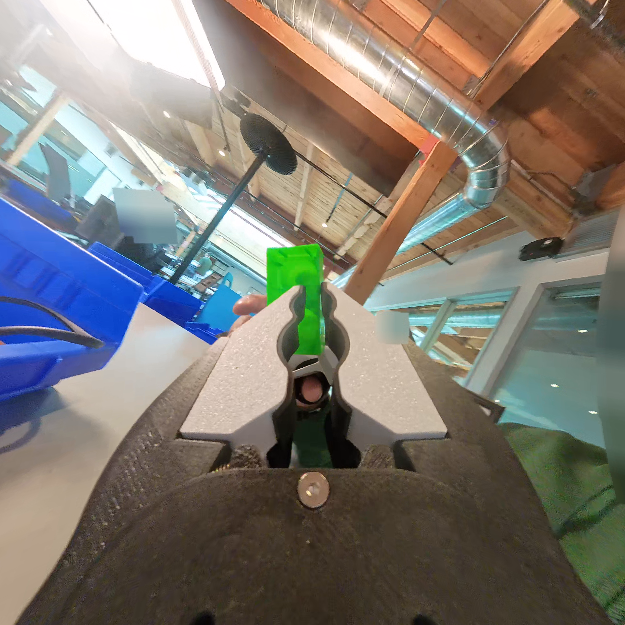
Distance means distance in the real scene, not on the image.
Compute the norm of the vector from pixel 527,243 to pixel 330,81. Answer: Around 2296 mm
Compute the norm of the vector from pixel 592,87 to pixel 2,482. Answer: Around 3023 mm
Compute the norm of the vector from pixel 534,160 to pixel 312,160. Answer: Around 2589 mm
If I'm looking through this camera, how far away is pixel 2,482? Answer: Around 132 mm
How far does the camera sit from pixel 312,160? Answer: Around 3748 mm
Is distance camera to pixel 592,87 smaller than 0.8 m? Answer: No
